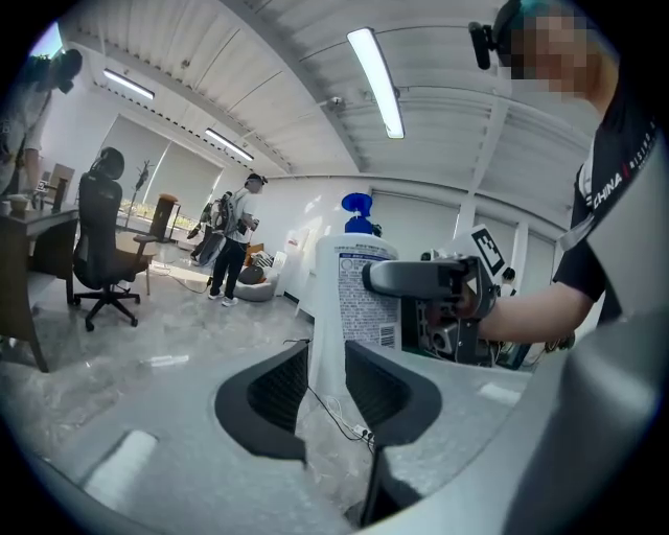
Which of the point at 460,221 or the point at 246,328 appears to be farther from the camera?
the point at 460,221

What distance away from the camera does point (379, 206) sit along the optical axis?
275.7 cm

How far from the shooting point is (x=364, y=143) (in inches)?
82.87

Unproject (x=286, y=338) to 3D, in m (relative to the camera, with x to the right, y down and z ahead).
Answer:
(-0.517, 0.864, 1.722)

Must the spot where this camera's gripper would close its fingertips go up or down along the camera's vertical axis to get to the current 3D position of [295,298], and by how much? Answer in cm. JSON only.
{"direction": "down", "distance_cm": 62.7}

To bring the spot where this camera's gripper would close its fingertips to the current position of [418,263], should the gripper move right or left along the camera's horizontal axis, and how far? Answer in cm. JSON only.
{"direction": "right", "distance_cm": 6.1}

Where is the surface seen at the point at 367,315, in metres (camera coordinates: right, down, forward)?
(0.029, 0.041, 0.122)

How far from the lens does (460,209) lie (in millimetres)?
2023

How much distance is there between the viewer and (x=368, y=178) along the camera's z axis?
2776 mm

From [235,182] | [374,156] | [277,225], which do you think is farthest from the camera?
[235,182]

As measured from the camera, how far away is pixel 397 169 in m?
2.390

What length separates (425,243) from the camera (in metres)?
2.321

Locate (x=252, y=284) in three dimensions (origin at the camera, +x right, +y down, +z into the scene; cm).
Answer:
(-127.9, 32.7, 240.8)

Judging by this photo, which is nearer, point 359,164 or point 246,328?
point 246,328

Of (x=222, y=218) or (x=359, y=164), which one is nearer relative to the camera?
(x=222, y=218)

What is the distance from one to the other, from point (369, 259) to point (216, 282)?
229.4 centimetres

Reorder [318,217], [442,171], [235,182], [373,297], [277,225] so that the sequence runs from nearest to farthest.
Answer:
[373,297]
[442,171]
[318,217]
[277,225]
[235,182]

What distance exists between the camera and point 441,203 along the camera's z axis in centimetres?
225.4

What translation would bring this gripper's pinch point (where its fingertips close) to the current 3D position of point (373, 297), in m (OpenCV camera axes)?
(0.027, -0.027, 0.015)

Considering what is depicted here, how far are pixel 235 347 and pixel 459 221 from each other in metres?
3.276

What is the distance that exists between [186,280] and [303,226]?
2378mm

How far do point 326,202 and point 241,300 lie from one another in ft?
7.926

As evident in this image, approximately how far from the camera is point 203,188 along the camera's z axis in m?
3.640

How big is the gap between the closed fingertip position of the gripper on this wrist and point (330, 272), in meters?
0.052

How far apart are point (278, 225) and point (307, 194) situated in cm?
100.6

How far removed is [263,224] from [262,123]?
7.741 ft

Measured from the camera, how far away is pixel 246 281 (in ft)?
7.883
